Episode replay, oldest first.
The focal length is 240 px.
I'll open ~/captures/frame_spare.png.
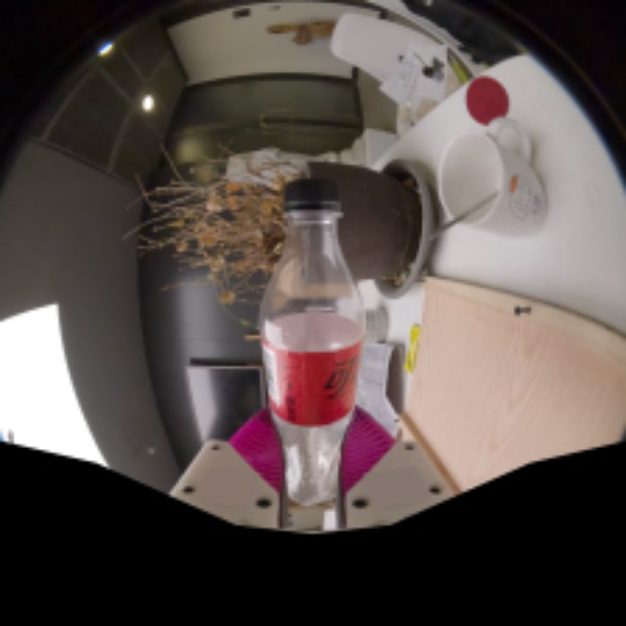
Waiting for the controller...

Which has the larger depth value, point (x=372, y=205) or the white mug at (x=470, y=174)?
Point (x=372, y=205) is further away.
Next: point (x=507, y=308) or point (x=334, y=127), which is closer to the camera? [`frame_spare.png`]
Point (x=507, y=308) is the nearer one.
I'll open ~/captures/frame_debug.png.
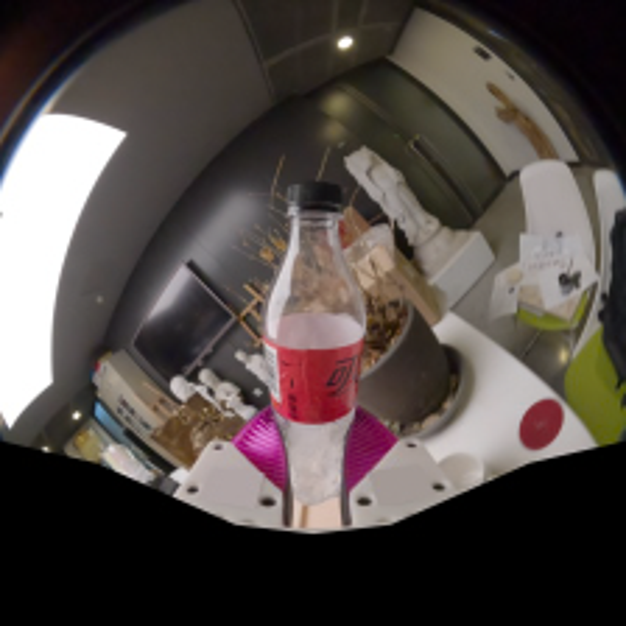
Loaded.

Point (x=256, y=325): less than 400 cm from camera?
yes
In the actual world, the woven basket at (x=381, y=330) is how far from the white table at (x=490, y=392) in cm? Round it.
approx 25 cm
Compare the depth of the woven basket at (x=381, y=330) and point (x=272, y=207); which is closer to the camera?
The woven basket at (x=381, y=330) is closer.
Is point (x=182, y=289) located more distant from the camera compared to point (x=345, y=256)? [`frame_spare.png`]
yes
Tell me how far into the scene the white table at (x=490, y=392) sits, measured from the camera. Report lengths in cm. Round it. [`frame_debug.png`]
About 35 cm.
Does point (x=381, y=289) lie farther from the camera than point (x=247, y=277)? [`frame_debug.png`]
no
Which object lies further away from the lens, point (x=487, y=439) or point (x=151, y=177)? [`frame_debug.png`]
Point (x=151, y=177).
